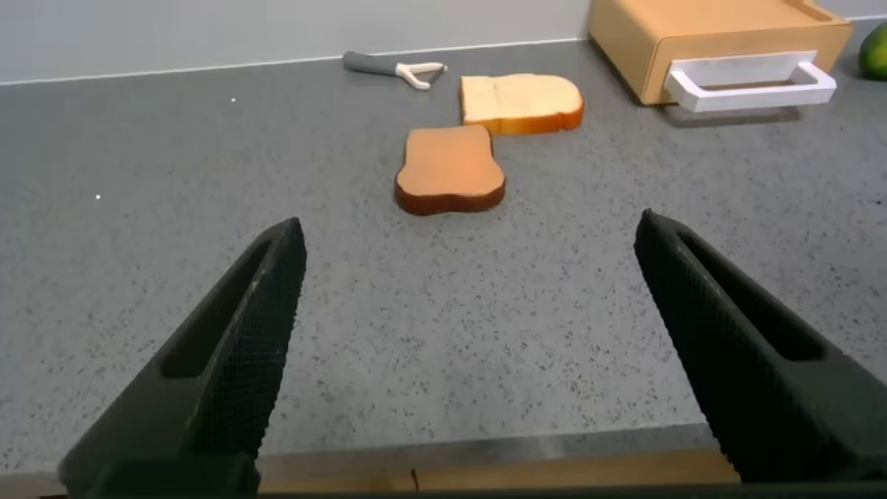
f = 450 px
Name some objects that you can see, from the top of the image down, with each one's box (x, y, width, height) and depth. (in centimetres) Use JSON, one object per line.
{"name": "grey-handled peeler", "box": [342, 51, 106, 39], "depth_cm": 60.7}
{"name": "white bread slice", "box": [460, 73, 123, 61], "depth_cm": 48.3}
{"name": "brown toast slice", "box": [395, 125, 111, 91], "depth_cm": 40.1}

